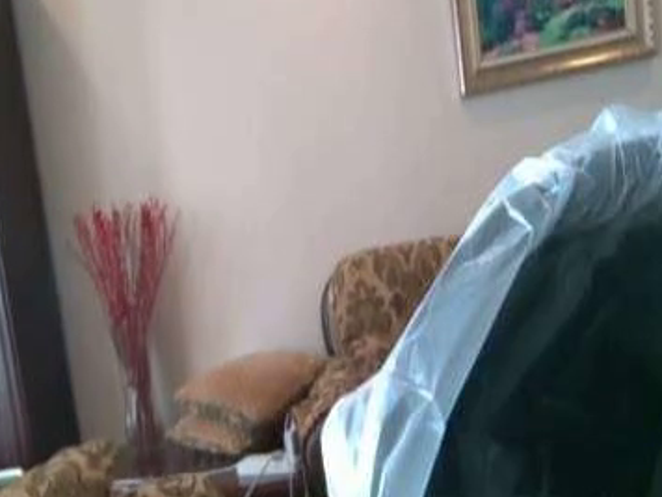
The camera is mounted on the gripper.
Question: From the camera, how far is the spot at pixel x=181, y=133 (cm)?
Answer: 255.9 cm, roughly.

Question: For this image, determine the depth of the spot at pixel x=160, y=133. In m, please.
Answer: 2.560 m, roughly.

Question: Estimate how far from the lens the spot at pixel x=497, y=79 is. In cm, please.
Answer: Its depth is about 254.1 cm.

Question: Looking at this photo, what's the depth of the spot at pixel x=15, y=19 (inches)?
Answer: Around 100.9 in.

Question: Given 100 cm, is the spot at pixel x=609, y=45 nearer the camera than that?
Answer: no

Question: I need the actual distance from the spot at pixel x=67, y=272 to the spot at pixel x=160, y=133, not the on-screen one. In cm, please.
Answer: roughly 59.8 cm

